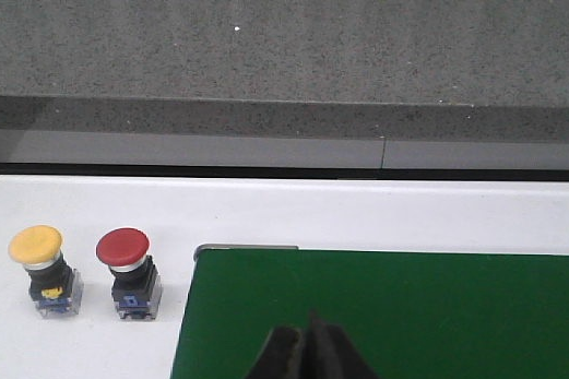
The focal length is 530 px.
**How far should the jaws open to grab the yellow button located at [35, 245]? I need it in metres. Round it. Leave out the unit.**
0.04

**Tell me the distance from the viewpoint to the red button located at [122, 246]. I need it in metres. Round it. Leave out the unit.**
0.41

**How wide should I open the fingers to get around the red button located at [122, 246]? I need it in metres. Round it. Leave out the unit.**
0.04

